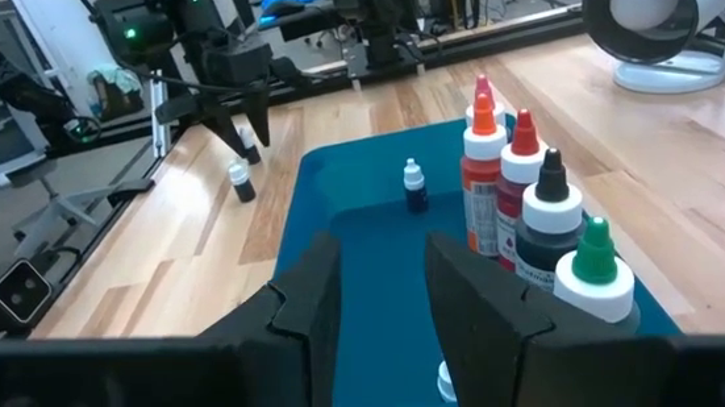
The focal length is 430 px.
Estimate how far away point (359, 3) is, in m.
0.631
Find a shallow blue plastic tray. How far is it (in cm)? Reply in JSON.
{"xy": [348, 202], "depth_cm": 41.3}
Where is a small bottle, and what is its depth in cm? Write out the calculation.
Pixel: (415, 178)
Opposite edges: (411, 158), (418, 213)
Size in the image = sqrt((418 - 411)^2 + (213 - 158)^2) = 55 px
Real size ≈ 5.2 cm
Distance = focal length * real size / size in the image = 430 * 5.2 / 55 = 40.7 cm
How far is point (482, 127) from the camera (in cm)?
27.6
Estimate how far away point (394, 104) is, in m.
0.621
